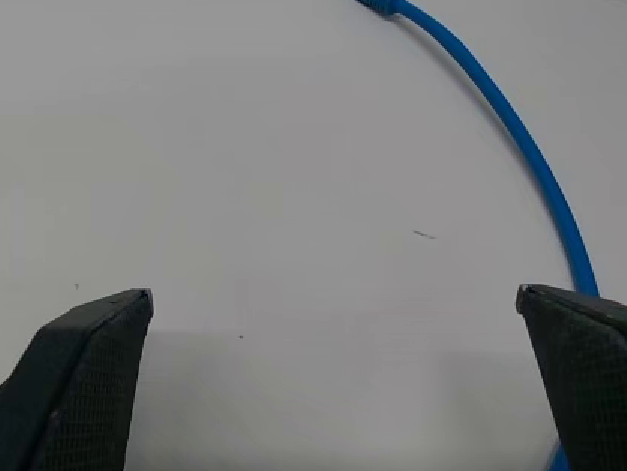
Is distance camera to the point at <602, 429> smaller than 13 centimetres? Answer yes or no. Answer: Yes
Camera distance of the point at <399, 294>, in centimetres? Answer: 14.1 centimetres
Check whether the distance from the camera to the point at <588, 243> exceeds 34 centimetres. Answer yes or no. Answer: No
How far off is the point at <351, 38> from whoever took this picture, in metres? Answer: 0.207 metres
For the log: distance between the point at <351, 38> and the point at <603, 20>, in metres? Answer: 0.140 metres
